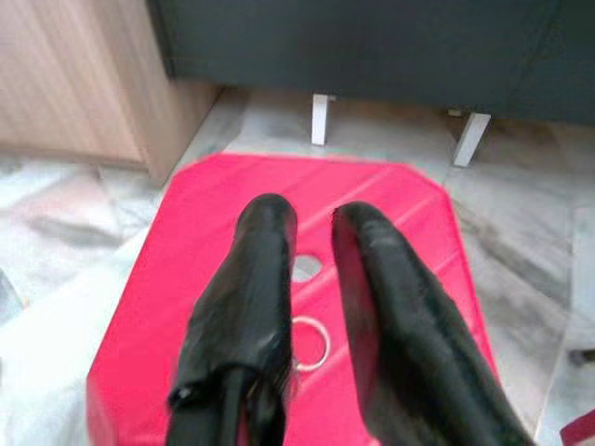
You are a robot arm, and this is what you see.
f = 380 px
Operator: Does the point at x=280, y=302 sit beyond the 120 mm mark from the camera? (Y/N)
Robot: N
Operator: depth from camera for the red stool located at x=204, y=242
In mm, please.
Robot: approx. 301 mm
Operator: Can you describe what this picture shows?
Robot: Two black gripper fingers reach over a red stool with a metal ring on it, on a grey and white marble floor in front of dark furniture with white legs.
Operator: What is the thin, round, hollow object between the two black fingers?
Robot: It is a metal ring that looks like a key ring.
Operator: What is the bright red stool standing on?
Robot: A marble floor
